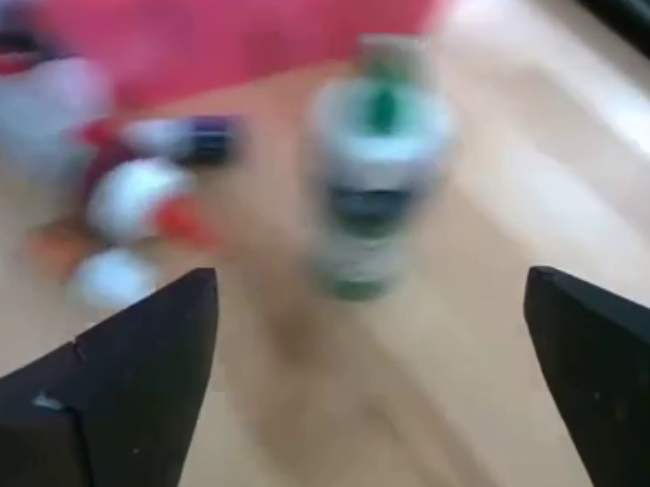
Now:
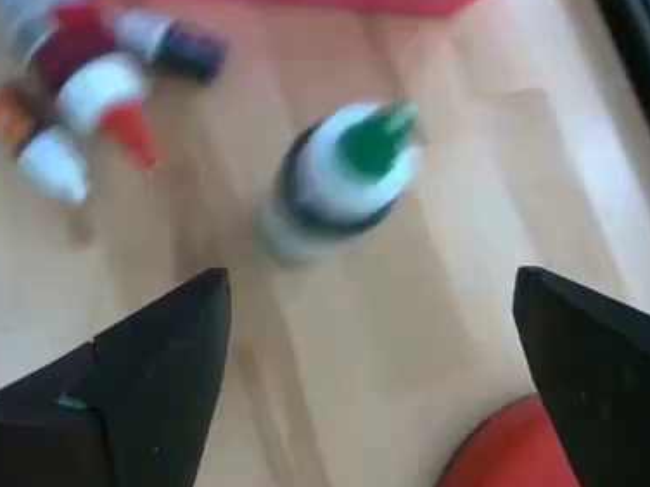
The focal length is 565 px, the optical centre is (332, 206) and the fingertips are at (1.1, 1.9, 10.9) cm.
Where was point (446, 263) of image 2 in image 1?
[530, 242]
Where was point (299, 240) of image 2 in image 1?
[364, 254]
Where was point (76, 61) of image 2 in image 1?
[98, 176]
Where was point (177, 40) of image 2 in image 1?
[194, 130]
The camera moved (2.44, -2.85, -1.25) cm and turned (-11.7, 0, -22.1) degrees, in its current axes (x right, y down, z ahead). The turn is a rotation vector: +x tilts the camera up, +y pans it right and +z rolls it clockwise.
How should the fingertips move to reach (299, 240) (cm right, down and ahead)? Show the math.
In image 1: (364, 254)
Lens distortion: small
With the camera's turn undone = (364, 254) rotated by (11.7, 0, 22.1) degrees = (366, 150)
Parallax in y = 150 - 240 = -90 px
Pixels from centre = 150 - 206 = -56 px
Depth = (focal length × move down - pixels from centre × move ahead) / parallax = (565 × (-2.85) - (-56) × (-1.25)) / (-90) = (-1610.25 - 70) / (-90) = -1680.25 / (-90) = 18.7 cm
Right of the camera = (x - centre x) × depth / focal length = (299 - 332) × 18.7 / 565 = -1.1 cm
Down from the camera = (y - centre y) × depth / focal length = (240 - 206) × 18.7 / 565 = 1.1 cm
Offset = (right, down, depth) - fingertips = (-1.1, 1.1, 18.7) - (1.1, 1.9, 10.9) = (-2.2, -0.8, 7.8) cm
Between the fingers? no
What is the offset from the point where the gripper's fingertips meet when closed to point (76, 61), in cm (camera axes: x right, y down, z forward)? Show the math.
In image 1: (98, 176)
Lens distortion: small
With the camera's turn undone = (98, 176) rotated by (11.7, 0, 22.1) degrees = (139, -32)
Parallax in y = -32 - 61 = -93 px
Pixels from centre = -32 - 206 = -238 px
Depth = (focal length × move down - pixels from centre × move ahead) / parallax = (565 × (-2.85) - (-238) × (-1.25)) / (-93) = (-1610.25 - 297.5) / (-93) = -1907.75 / (-93) = 20.5 cm
Right of the camera = (x - centre x) × depth / focal length = (76 - 332) × 20.5 / 565 = -9.3 cm
Down from the camera = (y - centre y) × depth / focal length = (61 - 206) × 20.5 / 565 = -5.3 cm
Offset = (right, down, depth) - fingertips = (-9.3, -5.3, 20.5) - (1.1, 1.9, 10.9) = (-10.4, -7.2, 9.6) cm
Between the fingers? no
